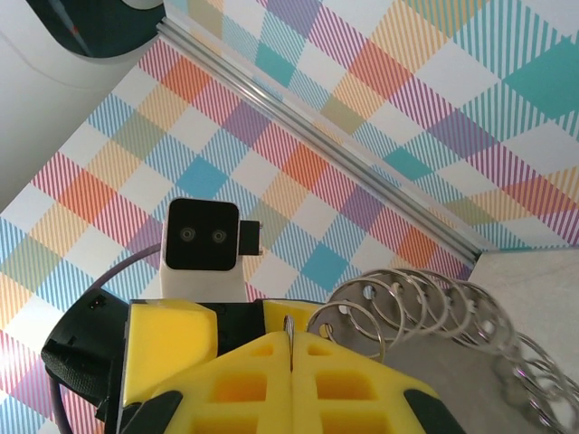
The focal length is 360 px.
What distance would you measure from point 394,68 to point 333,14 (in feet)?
0.409

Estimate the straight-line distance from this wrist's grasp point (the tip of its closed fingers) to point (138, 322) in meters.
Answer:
0.060

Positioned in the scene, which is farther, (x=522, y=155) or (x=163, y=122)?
(x=163, y=122)

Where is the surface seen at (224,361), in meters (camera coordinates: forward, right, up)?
(0.075, -0.013, -0.030)

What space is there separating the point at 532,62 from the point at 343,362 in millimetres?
497

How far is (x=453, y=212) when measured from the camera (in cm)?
81.3

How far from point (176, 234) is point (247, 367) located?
143 mm

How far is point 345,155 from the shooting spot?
86.1cm

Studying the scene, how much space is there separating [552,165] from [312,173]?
0.475 meters

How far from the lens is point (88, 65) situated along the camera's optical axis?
7.842 ft

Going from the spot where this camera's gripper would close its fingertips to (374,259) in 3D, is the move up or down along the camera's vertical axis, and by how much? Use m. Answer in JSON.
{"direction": "down", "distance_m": 0.064}

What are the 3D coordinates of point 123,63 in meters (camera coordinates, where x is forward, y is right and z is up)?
(2.713, -1.245, 1.190)

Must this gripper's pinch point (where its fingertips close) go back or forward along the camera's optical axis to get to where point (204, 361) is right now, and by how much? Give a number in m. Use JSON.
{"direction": "forward", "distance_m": 0.019}

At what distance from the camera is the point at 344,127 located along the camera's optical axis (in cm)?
77.9

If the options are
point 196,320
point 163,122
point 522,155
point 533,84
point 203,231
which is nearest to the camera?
point 196,320

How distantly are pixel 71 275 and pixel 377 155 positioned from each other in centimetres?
70.7

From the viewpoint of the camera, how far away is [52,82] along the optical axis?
2192 millimetres

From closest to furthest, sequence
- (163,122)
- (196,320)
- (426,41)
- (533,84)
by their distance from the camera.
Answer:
(196,320) < (533,84) < (426,41) < (163,122)

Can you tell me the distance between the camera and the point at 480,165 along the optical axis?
0.623m

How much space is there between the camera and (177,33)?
0.823m

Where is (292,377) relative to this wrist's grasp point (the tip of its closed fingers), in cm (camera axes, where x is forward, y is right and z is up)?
(-2.5, 0.0, 0.5)

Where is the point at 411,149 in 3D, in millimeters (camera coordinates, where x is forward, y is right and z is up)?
(704, 250, 136)

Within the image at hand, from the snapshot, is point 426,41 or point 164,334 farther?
point 426,41

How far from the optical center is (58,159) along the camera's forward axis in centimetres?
76.1

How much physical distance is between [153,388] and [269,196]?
28.88 inches

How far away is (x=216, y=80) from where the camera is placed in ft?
2.791

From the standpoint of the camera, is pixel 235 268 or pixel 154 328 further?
pixel 235 268
